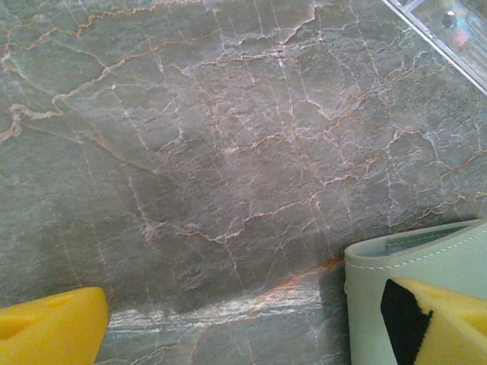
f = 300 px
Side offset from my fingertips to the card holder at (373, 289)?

4.6 centimetres right.

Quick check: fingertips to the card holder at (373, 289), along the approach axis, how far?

1.0 centimetres.

